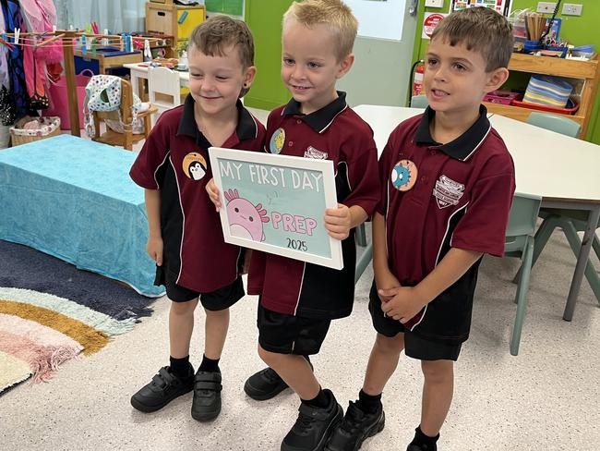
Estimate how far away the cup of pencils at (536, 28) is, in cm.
403.9
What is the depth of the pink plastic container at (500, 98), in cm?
421.5
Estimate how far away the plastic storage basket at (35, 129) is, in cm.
381.1
